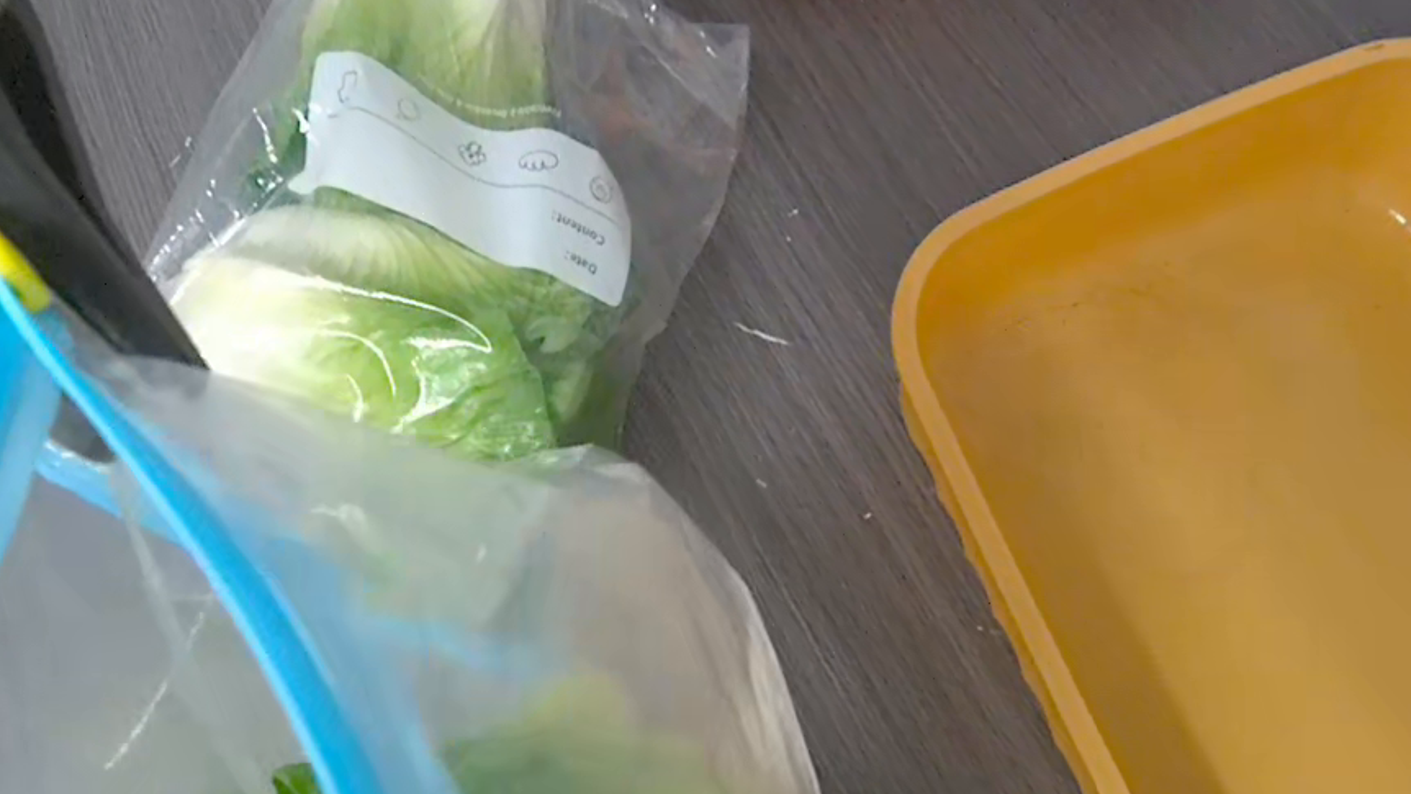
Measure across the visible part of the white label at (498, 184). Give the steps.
Real size ≈ 12.2 cm
Edges: (308, 115), (629, 233)
Size in pixels = √((629 - 308)² + (233 - 115)²) = 342 px
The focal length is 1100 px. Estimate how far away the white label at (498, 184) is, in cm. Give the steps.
Depth = focal length × real size / size in pixels = 1100 × 12.2 / 342 = 39.2 cm
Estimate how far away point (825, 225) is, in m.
0.473
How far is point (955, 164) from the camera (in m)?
0.475
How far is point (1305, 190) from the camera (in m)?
0.429
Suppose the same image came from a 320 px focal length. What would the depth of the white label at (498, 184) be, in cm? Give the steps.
Depth = focal length × real size / size in pixels = 320 × 12.2 / 342 = 11.4 cm
